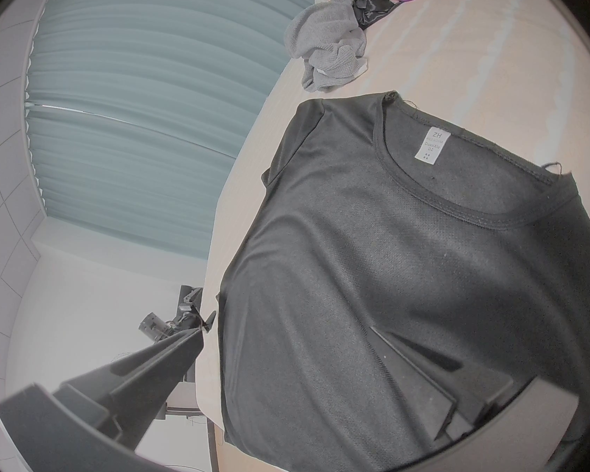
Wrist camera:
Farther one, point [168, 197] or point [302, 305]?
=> Point [168, 197]
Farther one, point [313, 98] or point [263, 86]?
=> Point [263, 86]
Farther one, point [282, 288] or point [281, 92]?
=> Point [281, 92]
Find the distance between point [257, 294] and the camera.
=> 307 mm
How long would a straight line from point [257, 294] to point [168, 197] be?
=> 1908 mm
